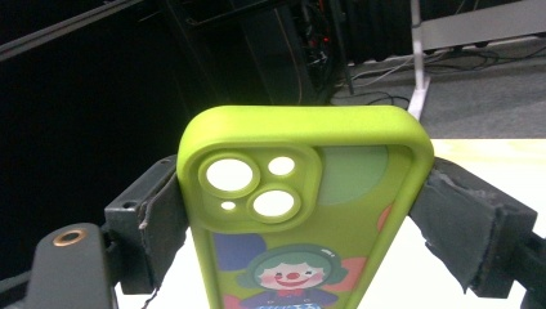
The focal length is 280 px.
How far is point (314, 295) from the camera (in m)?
0.130
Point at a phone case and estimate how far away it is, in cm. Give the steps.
Pixel: (301, 177)
Opposite edges: (186, 207), (410, 207)
Size in the image = 410 − 186 = 224 px
Physical size ≈ 6.9 cm
Depth = focal length × physical size / size in the image = 280 × 6.9 / 224 = 8.6 cm
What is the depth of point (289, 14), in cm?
144.1
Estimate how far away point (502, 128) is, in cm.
124.4
